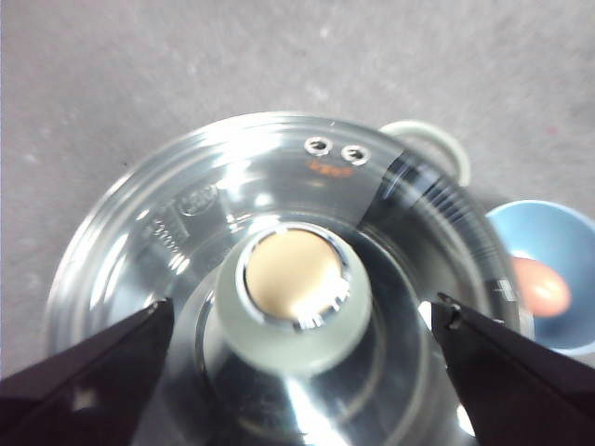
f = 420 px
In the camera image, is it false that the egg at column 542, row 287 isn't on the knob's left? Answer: No
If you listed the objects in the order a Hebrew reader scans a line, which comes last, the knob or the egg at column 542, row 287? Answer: The knob
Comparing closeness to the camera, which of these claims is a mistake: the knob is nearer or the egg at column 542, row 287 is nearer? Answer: The egg is nearer
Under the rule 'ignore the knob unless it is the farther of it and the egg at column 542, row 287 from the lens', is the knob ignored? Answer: Yes
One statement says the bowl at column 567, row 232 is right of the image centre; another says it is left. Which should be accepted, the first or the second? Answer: The first
